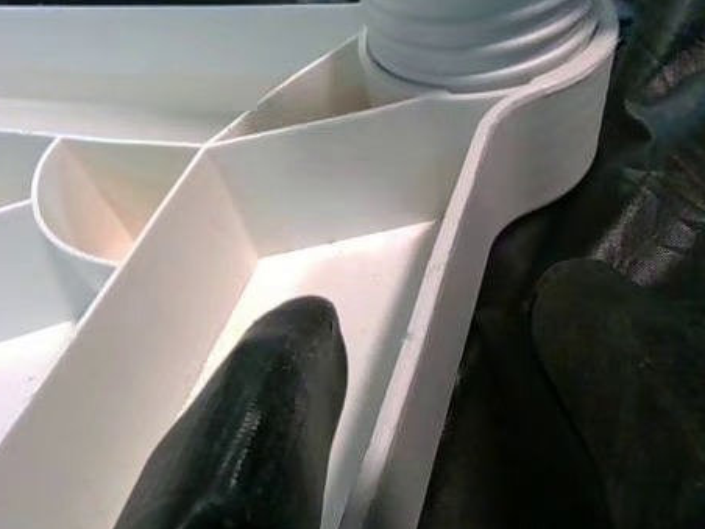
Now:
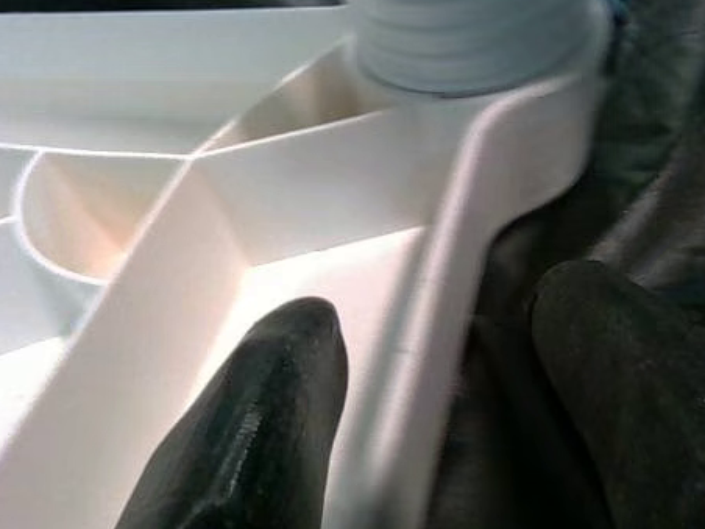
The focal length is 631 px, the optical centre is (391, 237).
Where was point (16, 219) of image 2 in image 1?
[31, 203]
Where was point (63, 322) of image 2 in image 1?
[76, 305]
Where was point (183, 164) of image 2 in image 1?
[196, 153]
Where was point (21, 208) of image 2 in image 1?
[36, 193]
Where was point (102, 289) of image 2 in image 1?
[115, 272]
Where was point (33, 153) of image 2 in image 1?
[50, 139]
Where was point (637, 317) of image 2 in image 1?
on the gripper
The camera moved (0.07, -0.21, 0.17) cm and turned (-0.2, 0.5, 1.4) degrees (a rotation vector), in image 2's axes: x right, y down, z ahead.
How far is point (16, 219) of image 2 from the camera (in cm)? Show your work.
Same point in image 1: (31, 203)
Lens distortion: small
Without the rotation = (31, 203) rotated by (0.2, -0.5, -1.4) degrees = (23, 210)
Parallax in y = 210 - 219 = -9 px, too small to triangulate
Depth: about 12.8 cm
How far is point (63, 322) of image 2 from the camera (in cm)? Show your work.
Same point in image 1: (76, 305)
Lens distortion: small
Without the rotation = (76, 305) rotated by (0.2, -0.5, -1.4) degrees = (71, 311)
Parallax in y = 311 - 322 = -11 px
Pixels from centre = 311 - 237 = 74 px
Depth = (focal length * move down - pixels from centre * move ahead) / parallax = (631 * (-0.21) - 74 * 0.17) / (-11) = (-132.51 - 12.58) / (-11) = -145.09 / (-11) = 13.2 cm
